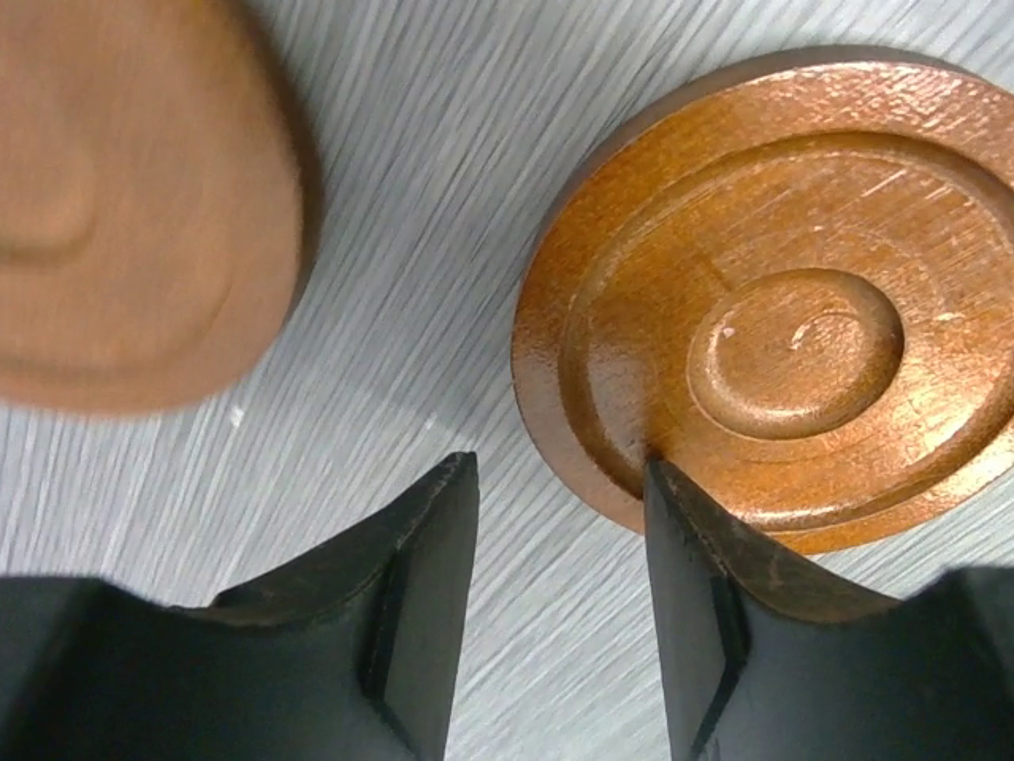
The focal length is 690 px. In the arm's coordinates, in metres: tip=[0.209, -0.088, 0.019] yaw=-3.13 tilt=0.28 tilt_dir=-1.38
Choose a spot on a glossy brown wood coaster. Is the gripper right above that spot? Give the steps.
Glossy brown wood coaster: at (818, 333)
Where the gripper would land: (558, 465)
Offset right in the image ~ 0.050 m
Offset up in the image ~ 0.032 m
Image right, in the arm's axes = (cos(yaw), sin(yaw)) = (cos(-3.13), sin(-3.13)) = (-1.000, -0.012)
Image up, in the arm's axes = (-sin(yaw), cos(yaw)) = (0.012, -1.000)
Move = offset right * image right + offset up * image up = 0.050 * (-1.000, -0.012) + 0.032 * (0.012, -1.000) = (-0.050, -0.033) m
Goal = tip + move = (0.209, -0.088) + (-0.050, -0.033) = (0.159, -0.121) m
Distance to move = sqrt((-0.050)**2 + (-0.033)**2) = 0.060 m
Lined up (within 0.02 m)? 0.060 >= 0.02, so no
